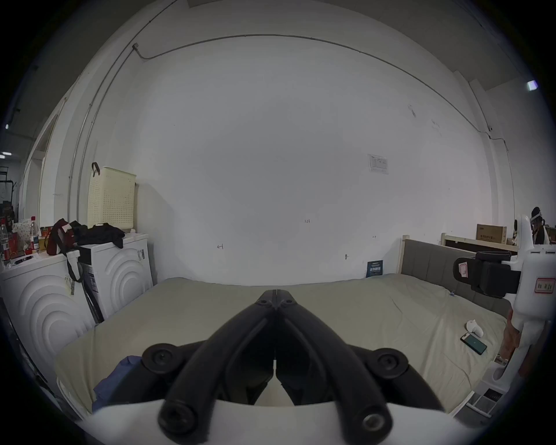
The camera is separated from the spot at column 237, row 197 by 1164 millimetres.
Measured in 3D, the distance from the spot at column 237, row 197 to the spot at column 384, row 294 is 1232 millimetres.
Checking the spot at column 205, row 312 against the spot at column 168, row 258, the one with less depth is the spot at column 205, row 312.
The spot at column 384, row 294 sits 873 millimetres from the camera.
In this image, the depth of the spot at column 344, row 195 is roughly 1223 millimetres.
